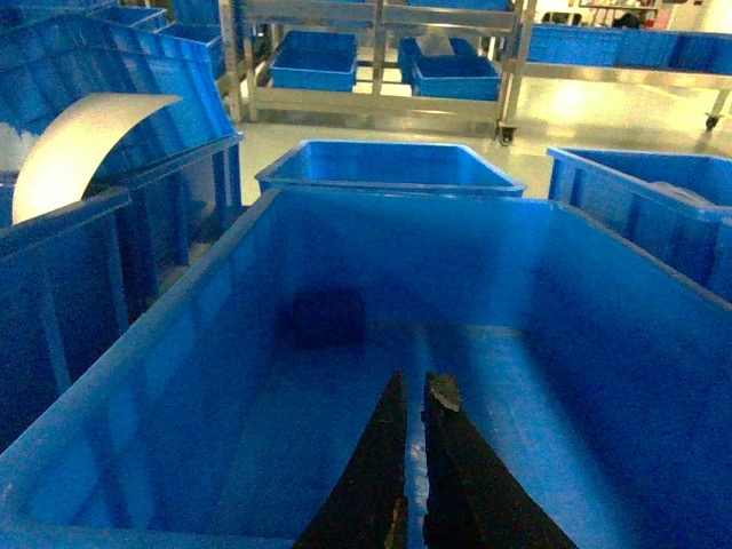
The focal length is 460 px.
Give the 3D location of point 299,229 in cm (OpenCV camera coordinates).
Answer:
(-8.6, -6.2, 50.6)

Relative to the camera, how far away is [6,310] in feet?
1.04

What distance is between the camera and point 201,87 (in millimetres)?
766

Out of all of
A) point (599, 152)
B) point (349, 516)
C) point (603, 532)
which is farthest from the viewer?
point (599, 152)

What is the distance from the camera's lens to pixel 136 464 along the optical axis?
0.19 meters

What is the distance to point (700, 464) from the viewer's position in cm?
27.6

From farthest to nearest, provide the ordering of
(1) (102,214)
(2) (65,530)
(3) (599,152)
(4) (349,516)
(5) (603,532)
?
(3) (599,152) → (1) (102,214) → (5) (603,532) → (2) (65,530) → (4) (349,516)

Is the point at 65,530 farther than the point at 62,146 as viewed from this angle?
No

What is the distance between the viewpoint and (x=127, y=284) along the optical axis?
0.51 m

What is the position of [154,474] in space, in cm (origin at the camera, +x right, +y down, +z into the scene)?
(-10.2, 8.7, 21.1)

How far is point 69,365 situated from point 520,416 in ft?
1.29

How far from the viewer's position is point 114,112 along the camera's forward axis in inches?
17.42

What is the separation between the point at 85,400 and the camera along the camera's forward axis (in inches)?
6.50

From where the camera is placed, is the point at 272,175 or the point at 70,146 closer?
the point at 70,146

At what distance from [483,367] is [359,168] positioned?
1.865 feet

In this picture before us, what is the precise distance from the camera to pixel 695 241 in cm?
50.5

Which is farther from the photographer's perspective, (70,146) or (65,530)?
(70,146)

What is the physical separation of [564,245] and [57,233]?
44.8 centimetres

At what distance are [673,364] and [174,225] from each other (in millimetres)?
597

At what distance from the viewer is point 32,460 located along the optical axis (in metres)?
0.14

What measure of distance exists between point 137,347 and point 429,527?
163mm

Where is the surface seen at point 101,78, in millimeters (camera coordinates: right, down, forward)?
(-302, -227, 502)

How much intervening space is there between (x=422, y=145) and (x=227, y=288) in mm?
693
